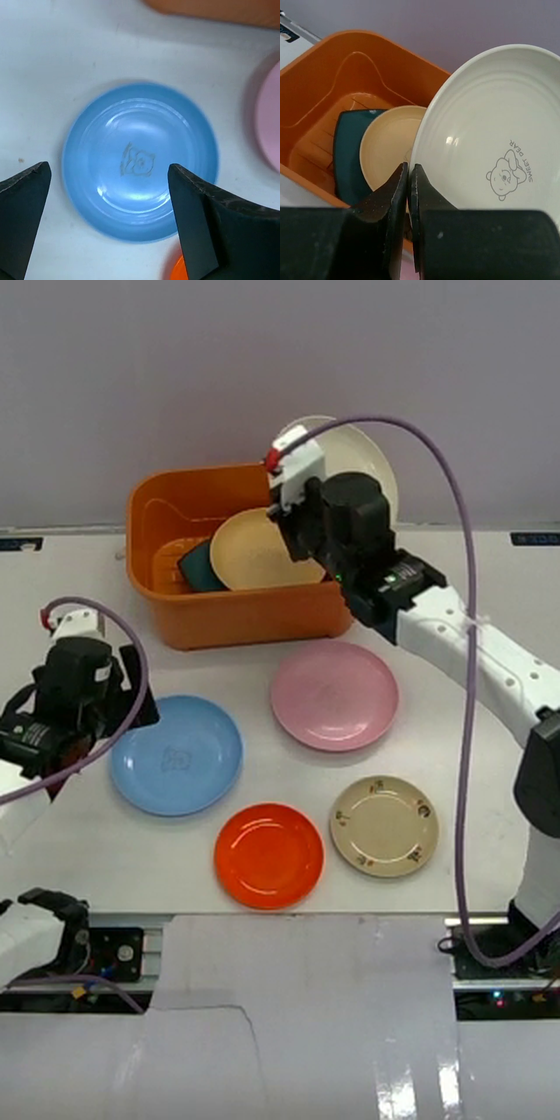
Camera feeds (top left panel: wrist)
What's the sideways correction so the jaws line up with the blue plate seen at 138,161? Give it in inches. 1.3 in to the right
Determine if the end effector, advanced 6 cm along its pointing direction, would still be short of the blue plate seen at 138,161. yes
